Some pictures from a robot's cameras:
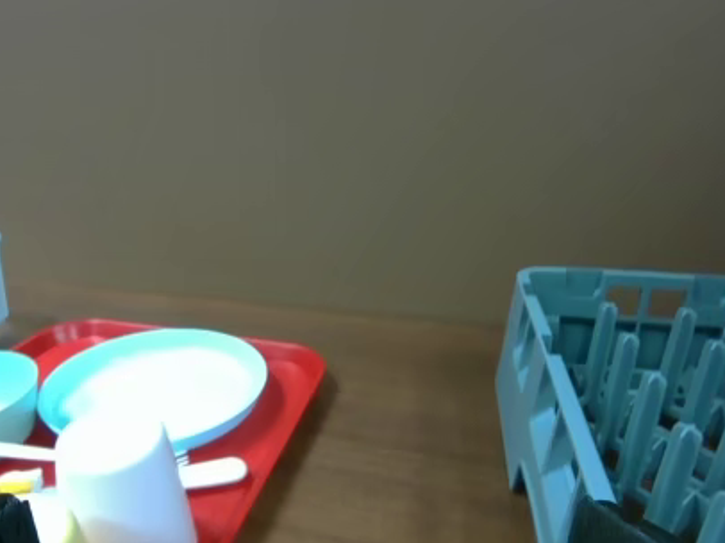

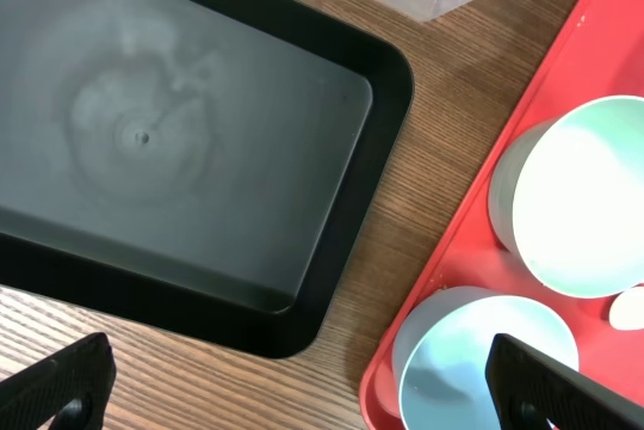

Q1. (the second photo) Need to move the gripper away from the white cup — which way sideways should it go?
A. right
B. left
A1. B

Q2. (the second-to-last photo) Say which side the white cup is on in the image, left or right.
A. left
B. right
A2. A

